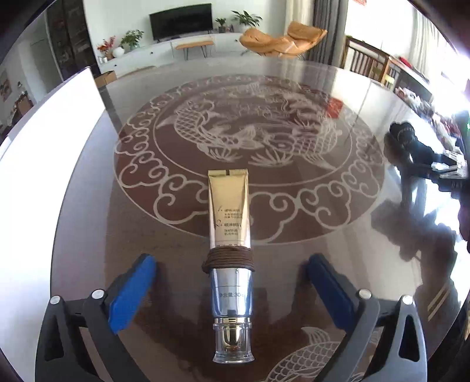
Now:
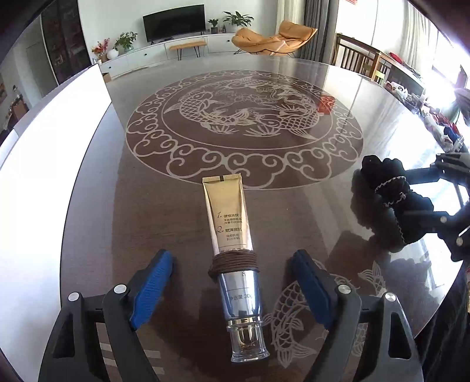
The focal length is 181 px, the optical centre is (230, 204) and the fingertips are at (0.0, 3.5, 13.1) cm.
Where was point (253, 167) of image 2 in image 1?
[258, 212]
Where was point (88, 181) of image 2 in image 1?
[73, 205]
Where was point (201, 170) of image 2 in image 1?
[194, 214]
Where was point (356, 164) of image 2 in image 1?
[377, 200]
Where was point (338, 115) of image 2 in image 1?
[357, 134]
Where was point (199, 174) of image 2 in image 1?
[190, 220]
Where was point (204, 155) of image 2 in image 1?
[198, 191]
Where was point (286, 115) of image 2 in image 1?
[300, 134]
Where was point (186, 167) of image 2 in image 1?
[176, 207]
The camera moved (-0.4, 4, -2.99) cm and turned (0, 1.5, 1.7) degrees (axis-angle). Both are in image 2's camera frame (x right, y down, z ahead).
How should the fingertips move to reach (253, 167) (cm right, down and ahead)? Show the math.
Match in image 1: (258, 212)
Lens distortion: small
Corrected for the turn = (258, 212) rotated by (0, -1.5, -1.7) degrees = (253, 211)
Parallax in y = 211 − 167 = 44 px
Pixels from centre = 211 − 204 = 7 px
Depth = (focal length × move down − pixels from centre × move ahead) / parallax = (181 × 4 − 7 × (-2.99)) / 44 = (724 − (-20.93)) / 44 = 744.93 / 44 = 16.9 cm
Right of the camera = (x − centre x) × depth / focal length = (253 − 230) × 16.9 / 181 = 2.1 cm
Down from the camera = (y − centre y) × depth / focal length = (167 − 204) × 16.9 / 181 = -3.5 cm
From the fingertips = (right, down, depth) − fingertips = (2.1, -3.5, 16.9) − (0.0, 3.5, 13.1) = (2.1, -7.0, 3.8) cm
Is that point where the fingertips would close? no
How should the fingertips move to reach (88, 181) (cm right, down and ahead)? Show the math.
Match in image 1: (73, 205)
Lens distortion: too large to triangulate
Depth by eye ≈ 16.6 cm
Right of the camera ≈ -16.9 cm
Down from the camera ≈ -2.7 cm
From the fingertips = (right, down, depth) − fingertips = (-16.9, -2.7, 16.6) − (0.0, 3.5, 13.1) = (-16.9, -6.2, 3.5) cm
Is that point where the fingertips would close? no
